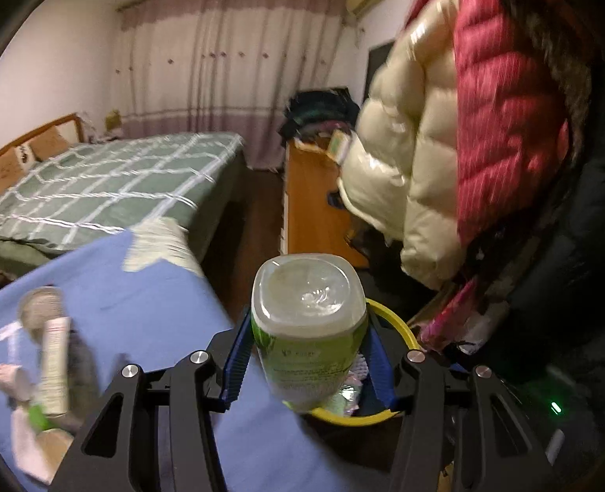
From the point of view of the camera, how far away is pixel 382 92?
312 mm

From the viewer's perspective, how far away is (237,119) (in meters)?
2.483

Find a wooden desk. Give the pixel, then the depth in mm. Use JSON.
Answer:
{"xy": [314, 204], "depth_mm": 992}

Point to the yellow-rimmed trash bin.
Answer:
(400, 331)

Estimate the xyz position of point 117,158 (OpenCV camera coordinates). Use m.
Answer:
(-1.430, -0.691, 1.370)

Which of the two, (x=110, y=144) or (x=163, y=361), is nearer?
(x=163, y=361)

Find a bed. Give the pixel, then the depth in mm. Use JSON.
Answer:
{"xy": [109, 189], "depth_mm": 946}

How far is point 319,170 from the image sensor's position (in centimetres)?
136.5

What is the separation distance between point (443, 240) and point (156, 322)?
1.349ft

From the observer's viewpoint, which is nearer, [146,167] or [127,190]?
[127,190]

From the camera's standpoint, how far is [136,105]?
2168mm

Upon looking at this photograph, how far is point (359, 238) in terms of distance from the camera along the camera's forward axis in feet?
2.406

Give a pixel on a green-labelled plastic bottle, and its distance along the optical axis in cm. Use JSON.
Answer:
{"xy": [307, 327], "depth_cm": 8.8}

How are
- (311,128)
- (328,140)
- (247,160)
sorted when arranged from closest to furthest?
(328,140)
(311,128)
(247,160)

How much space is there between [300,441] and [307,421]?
1.02 inches

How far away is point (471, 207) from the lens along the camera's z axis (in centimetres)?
22.8

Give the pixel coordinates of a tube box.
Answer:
(55, 366)

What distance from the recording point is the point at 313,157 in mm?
1586

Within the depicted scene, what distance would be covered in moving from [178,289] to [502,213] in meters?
0.442

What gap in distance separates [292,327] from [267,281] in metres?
0.024

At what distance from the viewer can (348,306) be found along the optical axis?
0.097 meters

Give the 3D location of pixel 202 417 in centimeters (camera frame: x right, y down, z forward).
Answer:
(-2.6, 4.5, 4.7)
